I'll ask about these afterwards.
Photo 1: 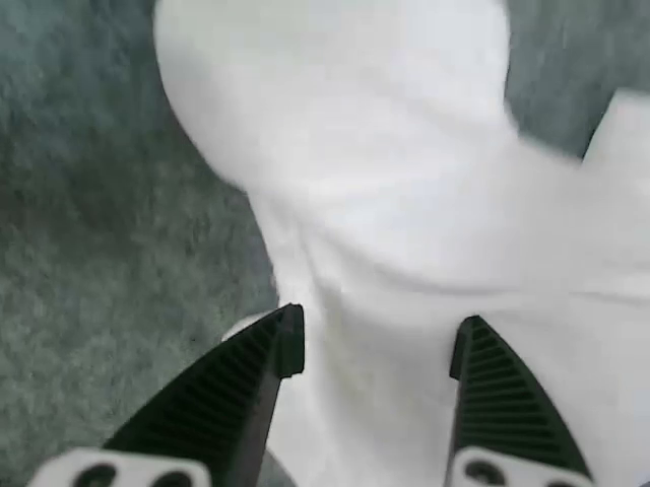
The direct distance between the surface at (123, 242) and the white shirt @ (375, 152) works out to 0.10 m.
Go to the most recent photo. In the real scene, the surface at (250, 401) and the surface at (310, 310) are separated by 0.09 m, point to point.
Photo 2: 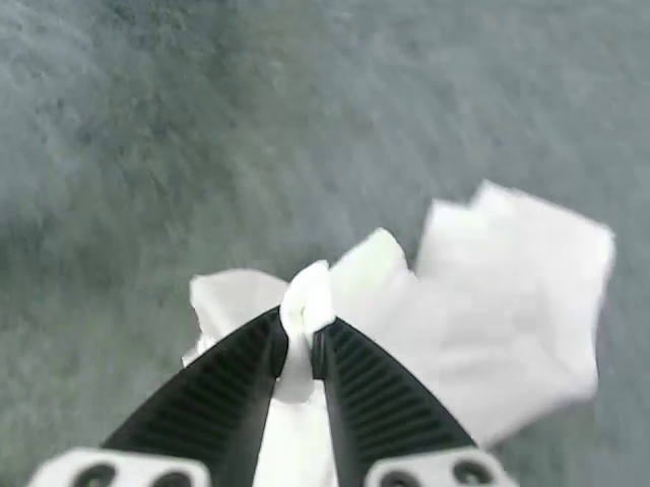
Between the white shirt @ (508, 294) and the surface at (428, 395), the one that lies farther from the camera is the white shirt @ (508, 294).
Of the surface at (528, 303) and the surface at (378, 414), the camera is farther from the surface at (528, 303).
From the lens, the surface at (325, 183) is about 0.25 m away.
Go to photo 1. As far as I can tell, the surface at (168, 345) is 0.18 m from the camera.
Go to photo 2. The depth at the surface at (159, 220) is 0.24 m.
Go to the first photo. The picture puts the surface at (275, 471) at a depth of 0.21 m.
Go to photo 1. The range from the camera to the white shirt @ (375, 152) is 0.16 m.
